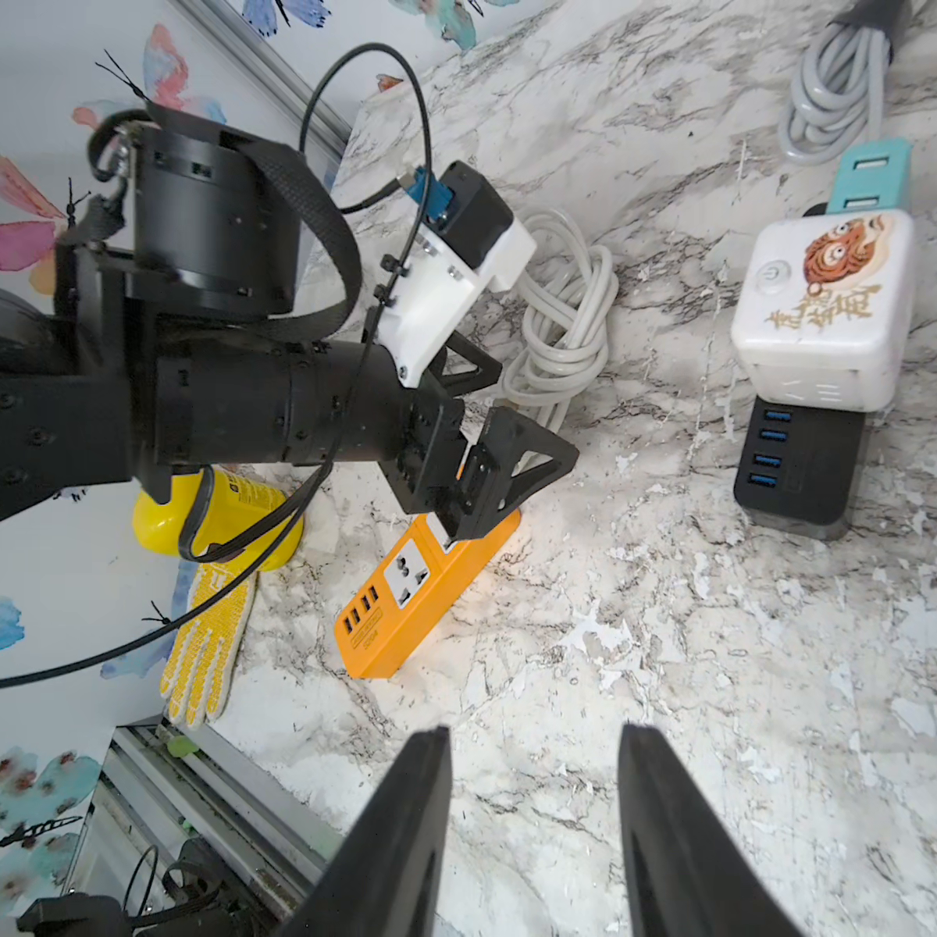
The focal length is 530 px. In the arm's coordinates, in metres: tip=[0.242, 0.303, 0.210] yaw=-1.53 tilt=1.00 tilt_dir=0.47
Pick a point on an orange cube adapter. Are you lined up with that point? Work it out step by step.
Orange cube adapter: pixel (424, 574)
Spot straight below the gripper: (752, 732)
Offset right in the image: about -0.192 m
Offset up in the image: about 0.087 m
Image right, in the arm's axes = (cos(yaw), sin(yaw)) = (cos(-1.53), sin(-1.53)) = (0.041, -0.999)
Image up, in the arm's axes = (-sin(yaw), cos(yaw)) = (0.999, 0.041)
Move = offset right * image right + offset up * image up = -0.192 * (0.041, -0.999) + 0.087 * (0.999, 0.041) = (0.079, 0.195) m
Target = tip + move = (0.242, 0.303) + (0.079, 0.195) = (0.321, 0.498) m
Distance to move = sqrt(0.079^2 + 0.195^2) = 0.210 m
Lined up (within 0.02 m)? 0.210 >= 0.02, so no
